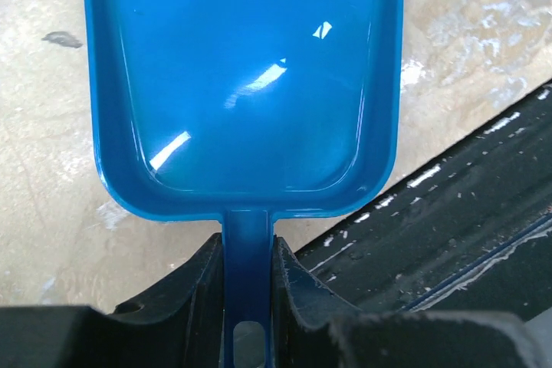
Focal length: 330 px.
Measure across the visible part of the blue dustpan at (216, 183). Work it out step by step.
Real size ≈ 10.9 cm
Endpoints: (103, 183), (384, 183)
Size in the image = 384 − 103 = 281 px
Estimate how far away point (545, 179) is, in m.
0.169
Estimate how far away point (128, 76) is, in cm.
13.9
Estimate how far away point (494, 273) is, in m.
0.176
